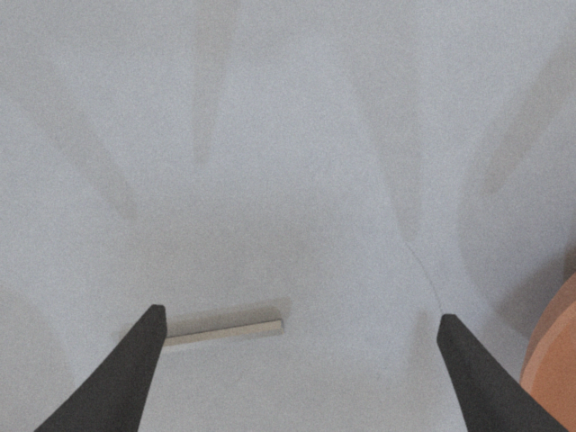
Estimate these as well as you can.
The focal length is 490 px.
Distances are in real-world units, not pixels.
need distance point (40, 218) to point (564, 20)
Round it. Say it as you would aloud. six inches
depth of point (65, 20)
Round it. Say it as you would aloud. four inches
is point (504, 235) closer than 10 inches to the camera
True or false? true
Check which of point (564, 20) and point (192, 309) is farther from the camera. point (192, 309)
